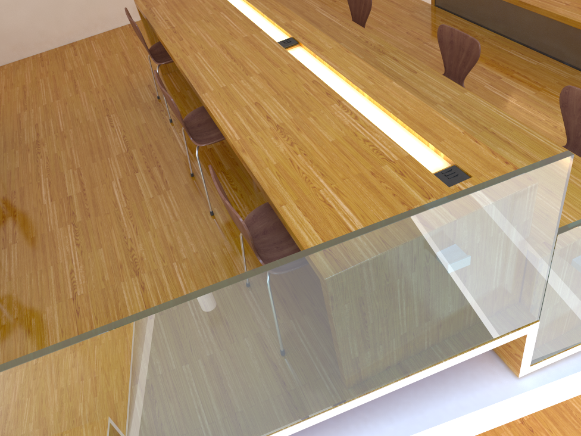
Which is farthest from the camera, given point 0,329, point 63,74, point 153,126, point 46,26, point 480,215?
point 46,26

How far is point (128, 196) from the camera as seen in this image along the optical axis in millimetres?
3065

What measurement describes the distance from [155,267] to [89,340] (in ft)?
4.23

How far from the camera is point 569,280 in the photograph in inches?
74.1

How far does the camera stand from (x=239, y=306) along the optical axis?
4.61 feet

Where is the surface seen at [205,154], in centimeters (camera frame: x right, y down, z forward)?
(-53, -39, 325)

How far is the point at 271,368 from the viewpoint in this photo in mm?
1618

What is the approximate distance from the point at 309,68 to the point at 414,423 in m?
1.66

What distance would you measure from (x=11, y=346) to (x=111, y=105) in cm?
215

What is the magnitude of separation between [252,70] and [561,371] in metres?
1.96

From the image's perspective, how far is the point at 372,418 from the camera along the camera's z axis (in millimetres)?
2153

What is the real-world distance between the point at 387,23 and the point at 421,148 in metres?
3.41

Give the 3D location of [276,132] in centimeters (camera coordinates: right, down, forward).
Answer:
(-6, -35, 215)

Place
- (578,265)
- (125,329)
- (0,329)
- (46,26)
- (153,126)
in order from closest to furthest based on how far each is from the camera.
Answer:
(125,329), (578,265), (0,329), (153,126), (46,26)

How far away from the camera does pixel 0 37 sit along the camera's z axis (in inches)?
193

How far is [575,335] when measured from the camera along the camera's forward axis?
2.16 m

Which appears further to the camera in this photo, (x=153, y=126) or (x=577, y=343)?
(x=153, y=126)

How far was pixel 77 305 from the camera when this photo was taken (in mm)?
2481

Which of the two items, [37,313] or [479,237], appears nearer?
[479,237]

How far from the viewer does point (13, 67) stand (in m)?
4.95

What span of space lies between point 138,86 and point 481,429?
3.37 m

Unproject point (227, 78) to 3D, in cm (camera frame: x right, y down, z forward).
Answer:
(-31, -69, 260)

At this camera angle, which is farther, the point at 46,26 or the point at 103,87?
the point at 46,26
